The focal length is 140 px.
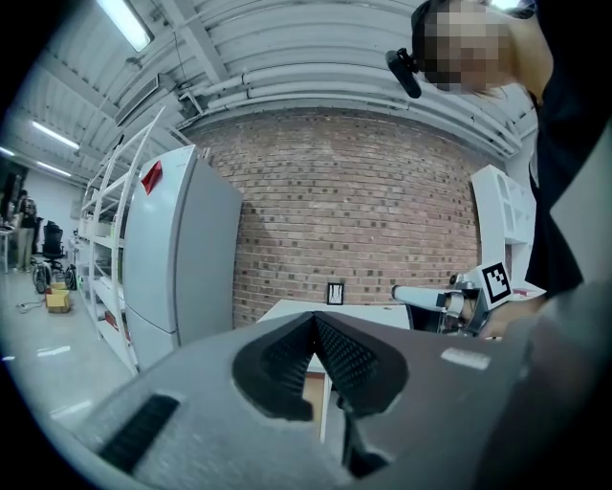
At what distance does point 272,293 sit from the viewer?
3.307ft

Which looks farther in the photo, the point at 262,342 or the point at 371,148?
the point at 371,148

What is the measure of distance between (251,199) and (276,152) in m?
0.472

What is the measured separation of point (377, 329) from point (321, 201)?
1.038m

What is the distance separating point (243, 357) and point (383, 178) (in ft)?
4.218

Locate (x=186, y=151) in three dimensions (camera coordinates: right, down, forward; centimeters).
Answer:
(-57.6, -42.2, 48.5)

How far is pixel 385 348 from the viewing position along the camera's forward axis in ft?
0.172

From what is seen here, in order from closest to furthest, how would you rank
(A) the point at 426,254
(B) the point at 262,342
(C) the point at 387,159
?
1. (B) the point at 262,342
2. (A) the point at 426,254
3. (C) the point at 387,159

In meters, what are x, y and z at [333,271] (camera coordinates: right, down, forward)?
(0.159, 0.204, 0.993)

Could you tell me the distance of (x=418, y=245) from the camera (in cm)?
96.3

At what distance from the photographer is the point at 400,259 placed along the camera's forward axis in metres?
0.965

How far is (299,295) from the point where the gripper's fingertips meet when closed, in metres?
0.945

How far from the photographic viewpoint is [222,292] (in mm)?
840

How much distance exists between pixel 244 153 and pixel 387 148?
1.293 meters

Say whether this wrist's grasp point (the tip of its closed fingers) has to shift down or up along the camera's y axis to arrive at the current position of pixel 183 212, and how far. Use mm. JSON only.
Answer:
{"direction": "up", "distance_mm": 183}

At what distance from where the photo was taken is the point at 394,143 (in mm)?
1055

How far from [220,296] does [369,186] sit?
1.321 m

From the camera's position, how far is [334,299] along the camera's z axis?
0.946m

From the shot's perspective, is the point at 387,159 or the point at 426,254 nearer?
the point at 426,254

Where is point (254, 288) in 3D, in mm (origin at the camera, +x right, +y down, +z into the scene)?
(-419, 349, 1021)

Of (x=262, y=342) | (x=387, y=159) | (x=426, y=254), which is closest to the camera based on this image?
(x=262, y=342)

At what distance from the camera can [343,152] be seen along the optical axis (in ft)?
3.527

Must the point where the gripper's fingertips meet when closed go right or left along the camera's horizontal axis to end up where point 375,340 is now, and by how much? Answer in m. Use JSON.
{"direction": "right", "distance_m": 0.024}

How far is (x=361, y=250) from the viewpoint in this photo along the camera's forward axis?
39.10 inches

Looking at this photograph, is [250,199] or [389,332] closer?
[389,332]

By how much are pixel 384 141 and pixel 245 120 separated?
4.721ft

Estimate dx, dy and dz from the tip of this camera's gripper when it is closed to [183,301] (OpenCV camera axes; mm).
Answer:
(-602, 226, 408)
